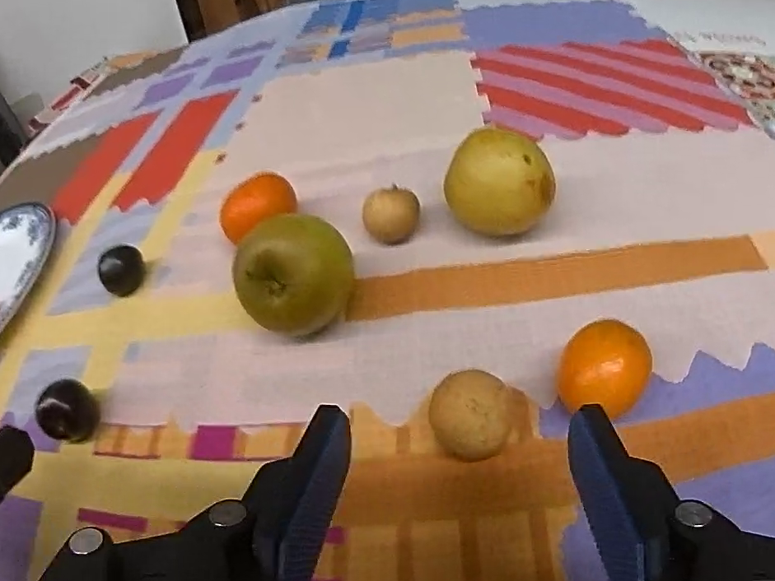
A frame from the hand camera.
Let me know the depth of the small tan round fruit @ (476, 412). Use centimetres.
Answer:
That's 15.1 centimetres.
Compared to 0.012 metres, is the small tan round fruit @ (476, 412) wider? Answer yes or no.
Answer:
yes
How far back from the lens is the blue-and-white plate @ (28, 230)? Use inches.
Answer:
Looks like 11.3 inches.
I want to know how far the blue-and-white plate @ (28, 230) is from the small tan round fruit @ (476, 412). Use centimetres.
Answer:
Just about 37.2 centimetres.
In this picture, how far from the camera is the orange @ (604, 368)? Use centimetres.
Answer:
15.3 centimetres from the camera.
